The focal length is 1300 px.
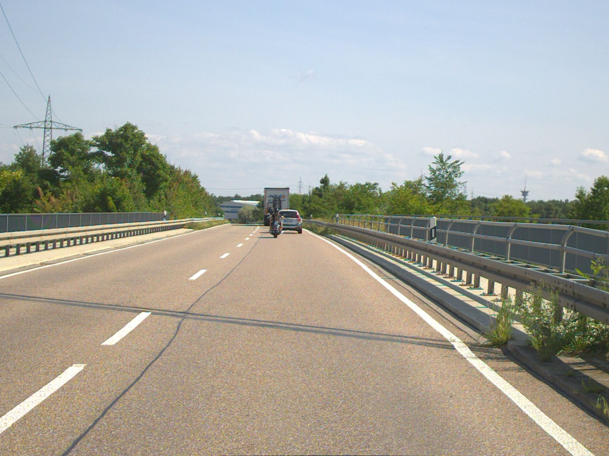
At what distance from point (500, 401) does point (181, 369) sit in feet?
11.0

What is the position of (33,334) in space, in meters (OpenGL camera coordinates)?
(-3.23, -1.26, -15.54)

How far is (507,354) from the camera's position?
1379 centimetres

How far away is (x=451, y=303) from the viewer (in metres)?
20.1

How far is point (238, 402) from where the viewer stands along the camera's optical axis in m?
10.5

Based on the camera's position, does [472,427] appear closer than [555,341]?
Yes

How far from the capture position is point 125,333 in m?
15.9

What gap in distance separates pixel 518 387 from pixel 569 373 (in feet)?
2.68

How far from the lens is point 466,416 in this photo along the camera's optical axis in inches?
391

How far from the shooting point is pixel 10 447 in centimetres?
863

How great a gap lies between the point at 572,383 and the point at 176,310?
29.1 ft

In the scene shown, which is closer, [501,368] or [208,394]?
[208,394]

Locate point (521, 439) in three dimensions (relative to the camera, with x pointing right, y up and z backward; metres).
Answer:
(1.51, -1.46, -9.05)

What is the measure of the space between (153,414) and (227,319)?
7920 millimetres

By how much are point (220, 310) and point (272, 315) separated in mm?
995

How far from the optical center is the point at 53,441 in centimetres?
869

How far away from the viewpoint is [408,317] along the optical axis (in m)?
18.4

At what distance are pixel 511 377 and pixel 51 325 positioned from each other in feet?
22.6

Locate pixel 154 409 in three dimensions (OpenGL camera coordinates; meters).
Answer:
(-1.17, -1.40, -10.19)

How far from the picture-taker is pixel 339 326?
16893mm

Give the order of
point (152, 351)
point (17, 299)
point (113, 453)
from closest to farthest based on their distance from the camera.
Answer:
point (113, 453)
point (152, 351)
point (17, 299)

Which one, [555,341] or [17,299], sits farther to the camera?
[17,299]

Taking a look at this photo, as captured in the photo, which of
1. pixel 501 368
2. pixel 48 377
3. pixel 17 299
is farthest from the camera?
pixel 17 299
